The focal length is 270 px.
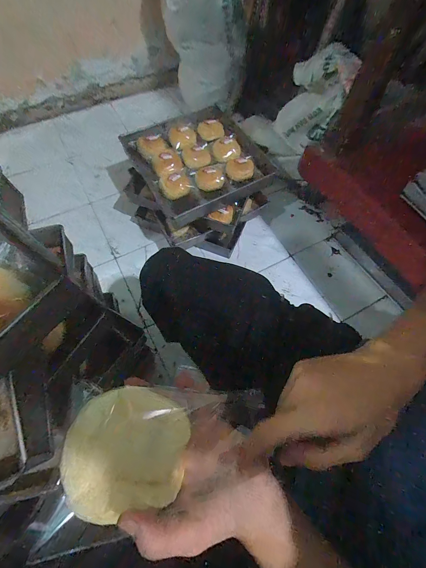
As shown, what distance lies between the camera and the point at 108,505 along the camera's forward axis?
0.615ft

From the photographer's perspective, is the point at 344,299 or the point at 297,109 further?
the point at 297,109

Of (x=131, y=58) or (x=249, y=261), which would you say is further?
(x=131, y=58)

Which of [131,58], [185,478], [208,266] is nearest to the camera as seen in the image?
[185,478]

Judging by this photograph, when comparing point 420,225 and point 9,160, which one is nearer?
point 420,225

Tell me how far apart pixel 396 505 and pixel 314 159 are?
0.976m

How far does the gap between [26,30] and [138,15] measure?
17.17 inches

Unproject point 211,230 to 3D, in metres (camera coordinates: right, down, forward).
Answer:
(-0.005, -0.180, 0.897)

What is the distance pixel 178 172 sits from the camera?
856 millimetres

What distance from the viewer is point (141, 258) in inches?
38.78

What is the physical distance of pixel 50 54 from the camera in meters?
1.085

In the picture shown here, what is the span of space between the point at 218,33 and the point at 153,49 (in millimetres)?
389

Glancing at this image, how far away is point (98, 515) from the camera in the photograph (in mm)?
185

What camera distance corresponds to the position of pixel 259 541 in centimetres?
20.0

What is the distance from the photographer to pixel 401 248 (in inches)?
32.39

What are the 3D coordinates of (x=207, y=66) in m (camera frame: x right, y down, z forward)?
(-0.024, -0.956, 1.173)

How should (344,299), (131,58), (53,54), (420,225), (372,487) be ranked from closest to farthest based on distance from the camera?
(372,487)
(420,225)
(344,299)
(53,54)
(131,58)

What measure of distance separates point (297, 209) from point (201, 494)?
1073 mm

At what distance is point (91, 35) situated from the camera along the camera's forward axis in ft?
3.525

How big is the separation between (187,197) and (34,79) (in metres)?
0.938

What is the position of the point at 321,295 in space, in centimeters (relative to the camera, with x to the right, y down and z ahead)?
(38.3, 4.2, 94.3)

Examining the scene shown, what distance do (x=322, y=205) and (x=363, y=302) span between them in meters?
0.421

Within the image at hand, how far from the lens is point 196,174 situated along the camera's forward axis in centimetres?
88.1
